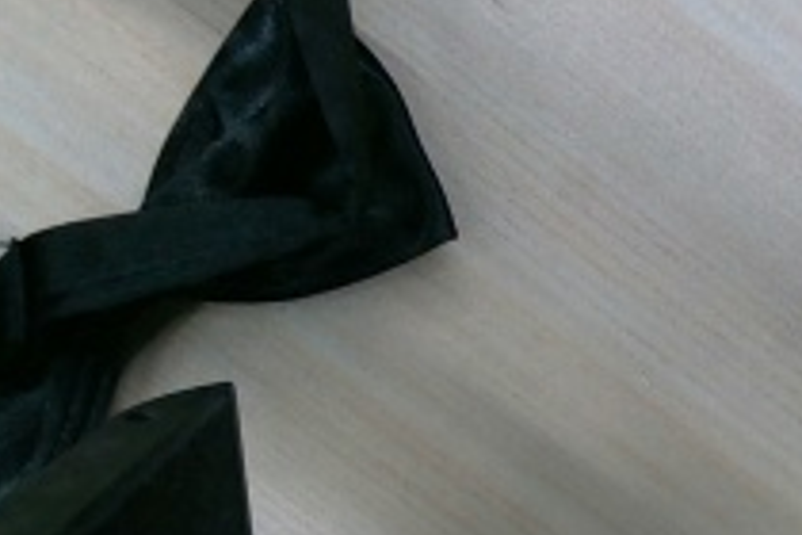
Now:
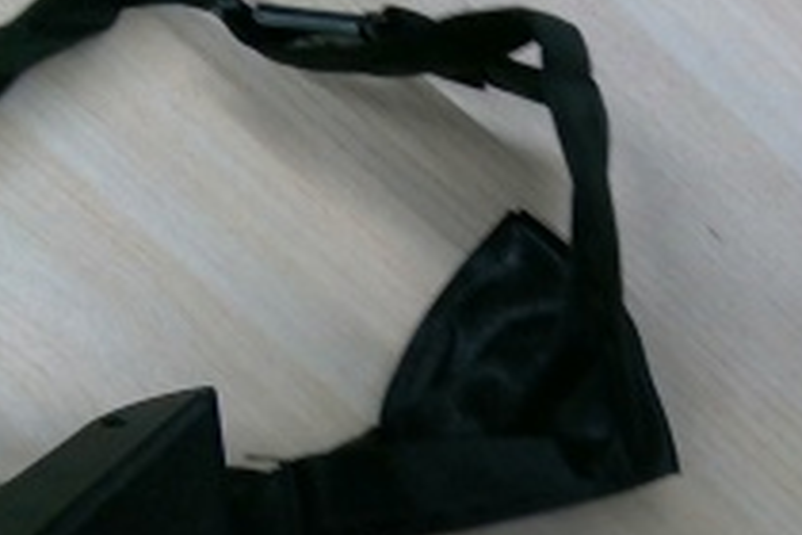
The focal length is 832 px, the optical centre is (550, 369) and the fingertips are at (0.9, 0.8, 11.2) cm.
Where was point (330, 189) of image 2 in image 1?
out of view
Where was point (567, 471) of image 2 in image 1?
[314, 223]
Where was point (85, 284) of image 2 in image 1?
out of view
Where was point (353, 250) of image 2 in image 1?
[108, 46]
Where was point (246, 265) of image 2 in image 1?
out of view
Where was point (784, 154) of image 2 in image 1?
out of view
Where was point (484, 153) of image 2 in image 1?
out of view
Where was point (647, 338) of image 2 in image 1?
[427, 114]
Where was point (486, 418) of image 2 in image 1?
[230, 184]
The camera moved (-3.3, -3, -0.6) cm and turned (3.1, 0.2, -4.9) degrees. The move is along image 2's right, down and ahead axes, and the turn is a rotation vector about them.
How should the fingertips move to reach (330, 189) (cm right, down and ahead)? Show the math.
Match in image 1: out of view, so can't triangulate
Estimated depth ≈ 13.7 cm
Right of the camera = (x − centre x) × depth ÷ focal length = (330 − 550) × 13.7 ÷ 832 = -3.6 cm
Down from the camera = (y − centre y) × depth ÷ focal length = (189 − 369) × 13.7 ÷ 832 = -3.0 cm
Offset = (right, down, depth) − fingertips = (-3.6, -3.0, 13.7) − (0.9, 0.8, 11.2) = (-4.5, -3.8, 2.5) cm
Between the fingers? no
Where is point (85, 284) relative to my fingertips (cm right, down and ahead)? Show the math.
Match in image 1: out of view, so can't triangulate
Estimated depth ≈ 13.3 cm
Right of the camera = (x − centre x) × depth ÷ focal length = (85 − 550) × 13.3 ÷ 832 = -7.4 cm
Down from the camera = (y − centre y) × depth ÷ focal length = (284 − 369) × 13.3 ÷ 832 = -1.4 cm
Offset = (right, down, depth) − fingertips = (-7.4, -1.4, 13.3) − (0.9, 0.8, 11.2) = (-8.3, -2.2, 2.1) cm
Between the fingers? no
